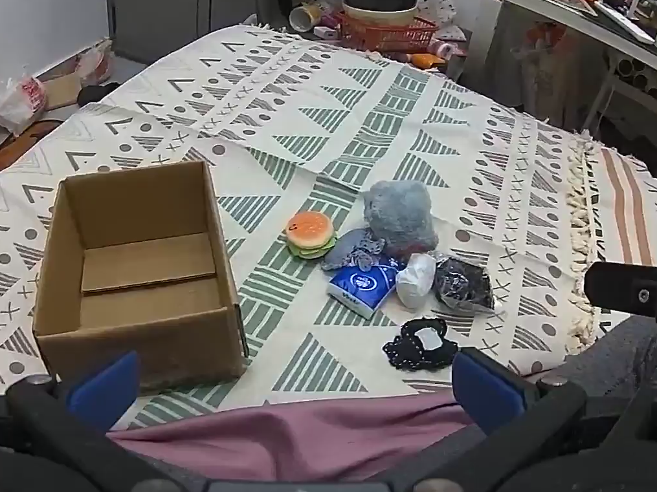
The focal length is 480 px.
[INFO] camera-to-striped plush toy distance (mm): can't see any striped plush toy
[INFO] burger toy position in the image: (311, 234)
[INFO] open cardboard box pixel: (138, 271)
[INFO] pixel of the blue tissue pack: (360, 286)
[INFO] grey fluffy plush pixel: (400, 208)
